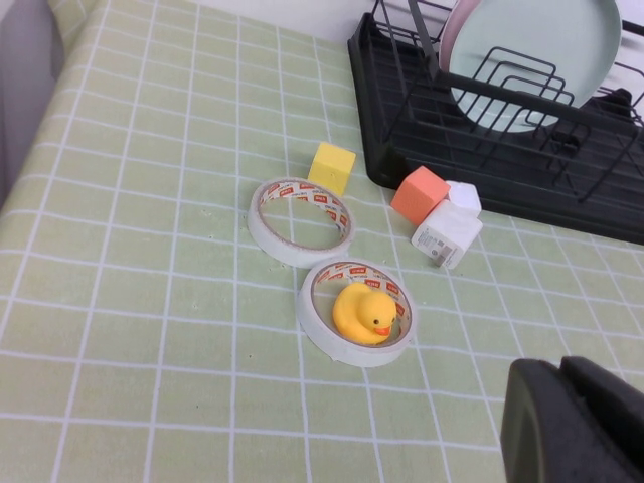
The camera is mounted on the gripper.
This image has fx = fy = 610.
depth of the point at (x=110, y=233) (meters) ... 0.46
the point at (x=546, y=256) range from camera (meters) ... 0.62
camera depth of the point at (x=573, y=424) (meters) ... 0.09
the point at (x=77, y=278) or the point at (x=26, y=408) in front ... point at (x=26, y=408)
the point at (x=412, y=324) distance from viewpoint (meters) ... 0.47
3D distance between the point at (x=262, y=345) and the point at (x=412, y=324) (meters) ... 0.12
